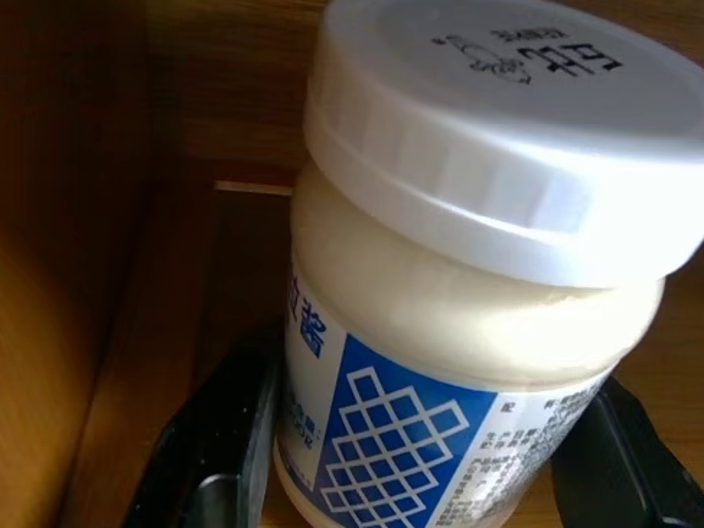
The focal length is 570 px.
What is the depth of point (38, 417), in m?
0.093
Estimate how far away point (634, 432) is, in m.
0.078
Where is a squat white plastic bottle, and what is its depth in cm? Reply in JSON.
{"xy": [522, 162], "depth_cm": 5.2}
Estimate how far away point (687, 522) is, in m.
0.067
